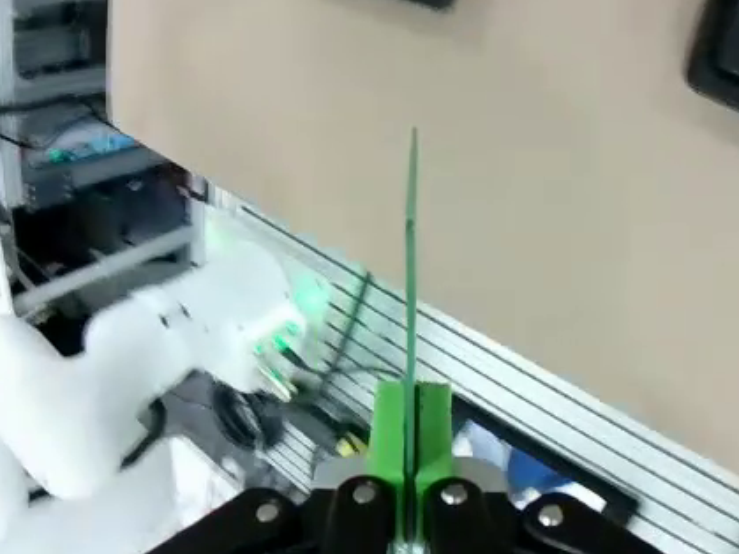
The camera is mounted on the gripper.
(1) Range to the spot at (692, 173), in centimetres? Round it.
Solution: 32
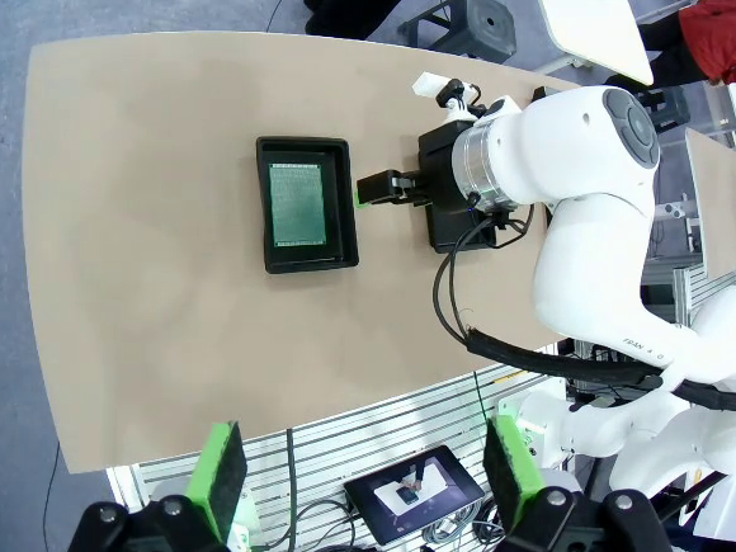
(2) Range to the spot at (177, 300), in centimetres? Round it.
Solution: 56
